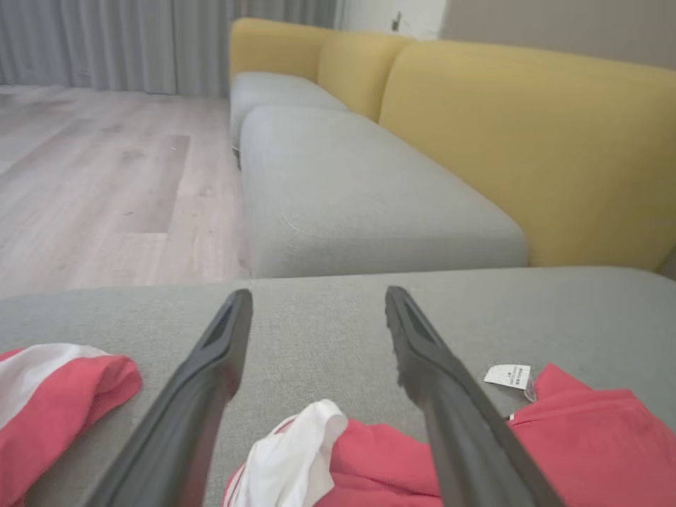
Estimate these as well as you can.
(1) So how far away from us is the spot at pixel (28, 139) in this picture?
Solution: Roughly 172.3 cm.
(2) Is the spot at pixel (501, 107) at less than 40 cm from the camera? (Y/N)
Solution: N.
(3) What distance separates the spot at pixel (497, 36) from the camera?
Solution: Roughly 137.8 cm.
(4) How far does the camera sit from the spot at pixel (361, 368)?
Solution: Roughly 30.7 cm.
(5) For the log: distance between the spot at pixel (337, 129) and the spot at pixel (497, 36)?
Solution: Roughly 77.5 cm.
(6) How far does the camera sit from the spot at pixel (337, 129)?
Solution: Roughly 118.4 cm.
